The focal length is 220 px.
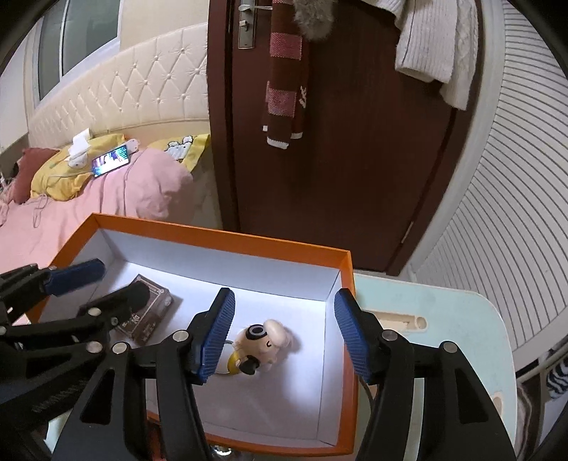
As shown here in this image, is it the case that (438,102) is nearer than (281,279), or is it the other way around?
(281,279)

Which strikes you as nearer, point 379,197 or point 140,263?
point 140,263

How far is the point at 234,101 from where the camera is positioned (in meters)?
0.543

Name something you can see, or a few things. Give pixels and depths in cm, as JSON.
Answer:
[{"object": "orange box", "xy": [220, 237], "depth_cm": 15.0}, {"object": "small cartoon figurine", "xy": [261, 346], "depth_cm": 12.5}, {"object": "dark wooden door", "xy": [355, 142], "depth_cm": 56.2}, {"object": "pale blue table", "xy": [444, 319], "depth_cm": 17.0}, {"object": "lit phone", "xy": [111, 160], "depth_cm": 54.7}]

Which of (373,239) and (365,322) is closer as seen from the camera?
(365,322)

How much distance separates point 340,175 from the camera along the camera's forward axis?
2.122ft

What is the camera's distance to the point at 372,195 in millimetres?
672

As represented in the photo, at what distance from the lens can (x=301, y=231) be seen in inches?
33.14

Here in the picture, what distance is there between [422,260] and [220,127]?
2.875 ft

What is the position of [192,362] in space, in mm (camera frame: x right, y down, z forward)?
(-31, 43, 62)

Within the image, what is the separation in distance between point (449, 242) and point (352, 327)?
2.362 ft

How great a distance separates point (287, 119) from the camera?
1.598ft

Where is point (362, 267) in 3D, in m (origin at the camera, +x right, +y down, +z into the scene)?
(0.352, 0.130, 0.916)

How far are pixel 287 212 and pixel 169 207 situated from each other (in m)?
0.426

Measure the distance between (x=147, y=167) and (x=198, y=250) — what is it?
0.504 meters

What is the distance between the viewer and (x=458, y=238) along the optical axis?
0.523 m

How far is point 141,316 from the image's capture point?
0.434 feet

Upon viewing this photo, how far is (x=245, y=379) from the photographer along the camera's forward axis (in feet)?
0.434
